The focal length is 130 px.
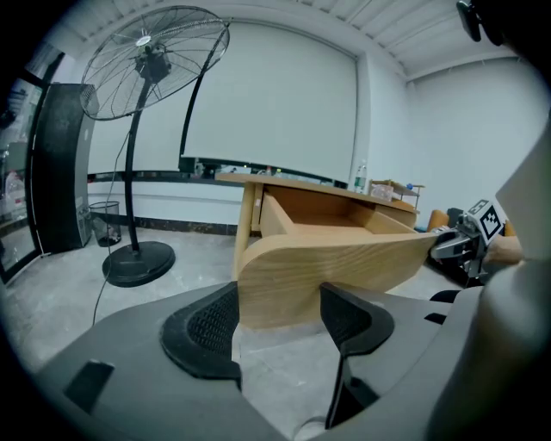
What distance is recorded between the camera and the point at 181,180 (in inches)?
40.44

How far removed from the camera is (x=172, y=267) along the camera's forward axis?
52.9cm

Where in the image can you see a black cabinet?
[56, 164]

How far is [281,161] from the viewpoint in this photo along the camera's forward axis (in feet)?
3.728

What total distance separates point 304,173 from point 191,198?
103.4 cm

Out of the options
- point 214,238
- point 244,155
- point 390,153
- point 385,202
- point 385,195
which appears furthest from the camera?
point 390,153

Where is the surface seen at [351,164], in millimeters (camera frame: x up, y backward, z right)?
(629, -1309, 843)

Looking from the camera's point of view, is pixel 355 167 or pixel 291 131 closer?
pixel 291 131

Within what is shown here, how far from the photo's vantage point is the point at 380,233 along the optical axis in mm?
318

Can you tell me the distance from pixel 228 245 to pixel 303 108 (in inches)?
55.29

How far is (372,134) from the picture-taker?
3.440ft

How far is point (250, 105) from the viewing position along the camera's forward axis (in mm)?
928

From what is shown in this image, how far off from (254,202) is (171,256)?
0.626 meters

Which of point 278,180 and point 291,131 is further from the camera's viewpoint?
point 291,131

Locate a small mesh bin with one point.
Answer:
(106,223)

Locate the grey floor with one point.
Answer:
(52,302)

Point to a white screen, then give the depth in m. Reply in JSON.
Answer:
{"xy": [268, 113], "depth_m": 0.982}

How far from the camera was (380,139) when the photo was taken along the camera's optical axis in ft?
3.555

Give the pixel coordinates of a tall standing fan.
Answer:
(157, 61)

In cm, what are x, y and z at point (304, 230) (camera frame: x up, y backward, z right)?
(-2.4, -29.8, 6.1)

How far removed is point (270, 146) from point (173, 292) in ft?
3.999

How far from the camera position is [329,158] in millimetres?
1230
